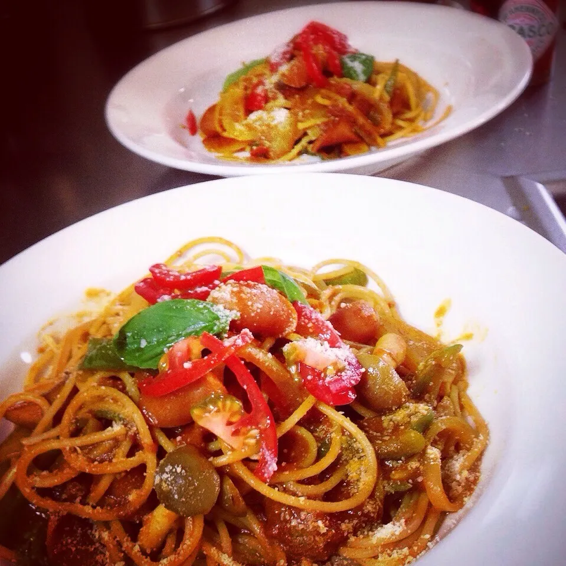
(1) The cooked spaghetti pile seen at (316, 103) — how long is it? Report lengths in cm. Round it.
Solution: 15 cm
(2) Need to know how long the green basil leaf seen at (167, 329) is before moving on. Report lengths in cm. Round it.
Solution: 4 cm
(3) how far away is the green basil leaf seen at (167, 329) from the camera in this shot
Report lengths in cm. Round it.
Solution: 31 cm
